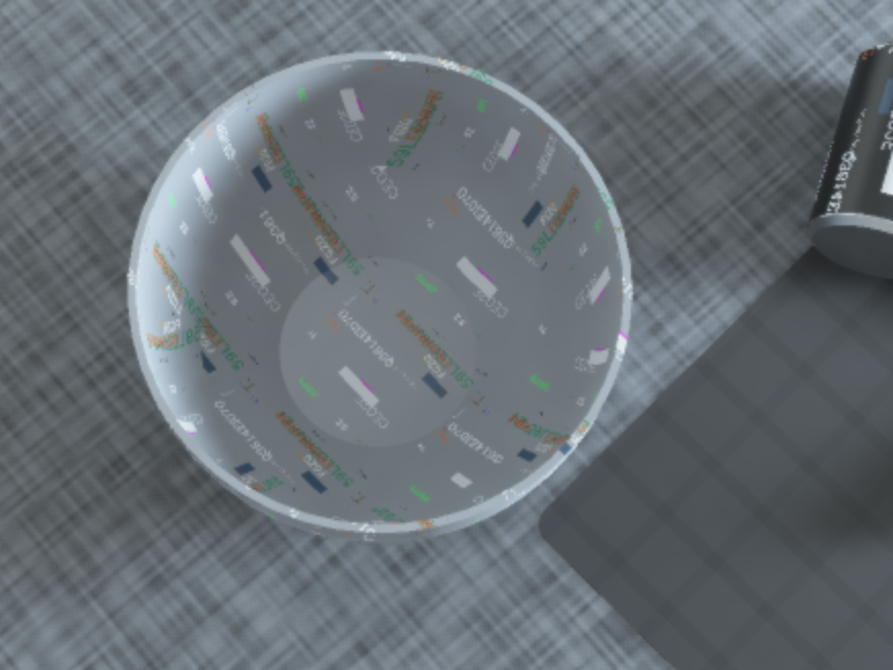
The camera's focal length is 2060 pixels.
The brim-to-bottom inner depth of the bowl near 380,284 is 11.9 cm.
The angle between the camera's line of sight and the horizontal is 74 deg.
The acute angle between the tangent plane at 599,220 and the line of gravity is 5 deg.
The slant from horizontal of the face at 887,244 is 90 deg.
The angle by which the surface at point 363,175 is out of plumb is 44 deg.
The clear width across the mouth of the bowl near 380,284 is 23.5 cm.
